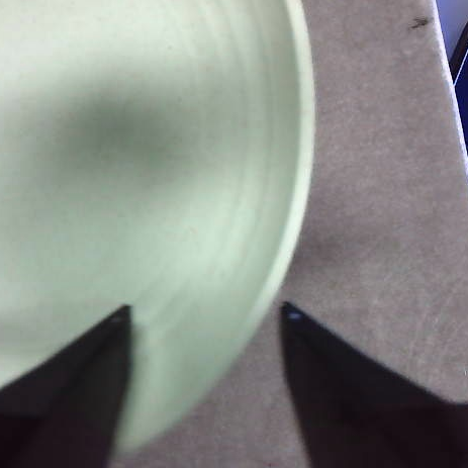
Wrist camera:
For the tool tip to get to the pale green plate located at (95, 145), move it 4.0 centimeters left, 4.1 centimeters up and 5.1 centimeters forward.
